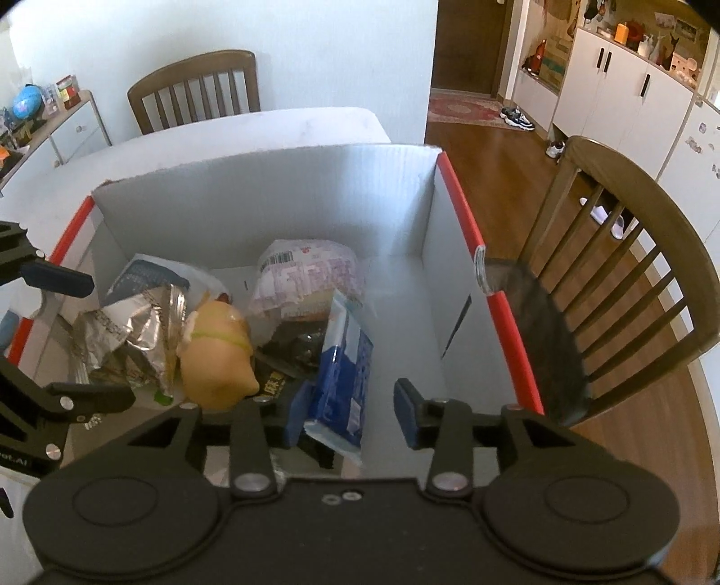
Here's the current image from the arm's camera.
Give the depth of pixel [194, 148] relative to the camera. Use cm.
42.8 centimetres
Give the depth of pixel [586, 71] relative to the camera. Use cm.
126.4 centimetres
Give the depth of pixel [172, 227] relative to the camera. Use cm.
24.1 centimetres
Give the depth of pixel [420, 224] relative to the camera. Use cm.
25.9 centimetres
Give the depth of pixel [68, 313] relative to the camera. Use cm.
17.7 centimetres
